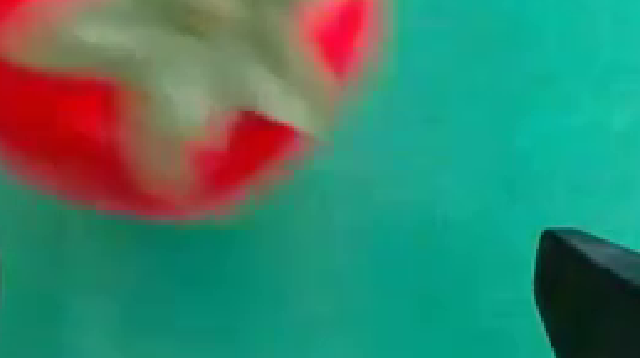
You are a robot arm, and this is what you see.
- For this image, determine the depth of the surface at (394, 220). Report lengths in centimetres.
= 16.9
- The surface at (196, 80) is how far from the camera (centimetres)?
= 10.6
- Depth of the surface at (631, 134) from the viewer (centimetres)?
= 17.7
- Camera-to-surface at (161, 233) range (centimetres)?
= 16.3
- How far off is the surface at (391, 292) from whoever took this picture (centimetres)?
= 16.8
